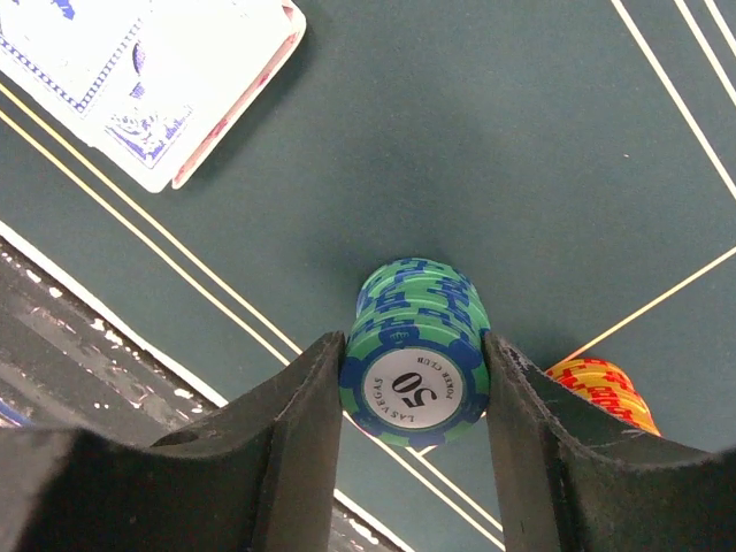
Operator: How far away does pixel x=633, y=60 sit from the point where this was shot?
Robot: 13.6 cm
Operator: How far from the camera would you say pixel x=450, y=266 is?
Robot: 16.9 cm
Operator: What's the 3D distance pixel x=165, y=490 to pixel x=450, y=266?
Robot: 13.1 cm
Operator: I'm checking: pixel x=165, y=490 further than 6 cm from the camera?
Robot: no
